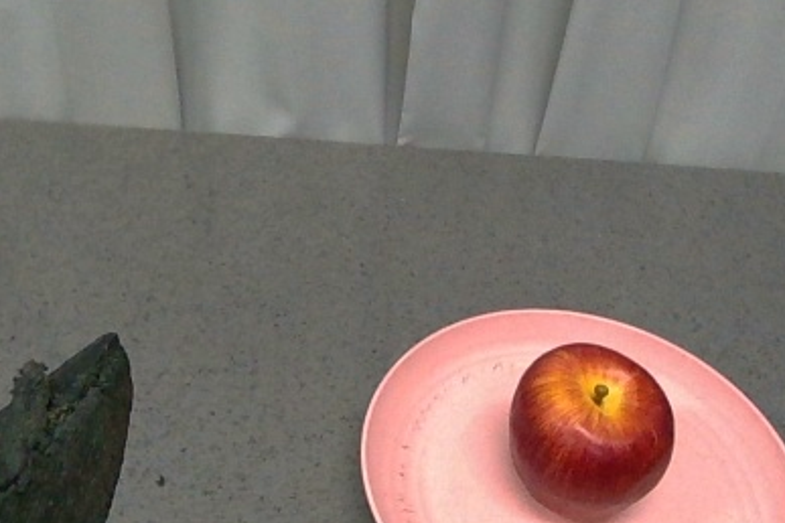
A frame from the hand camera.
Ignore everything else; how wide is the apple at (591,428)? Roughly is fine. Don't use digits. eight centimetres
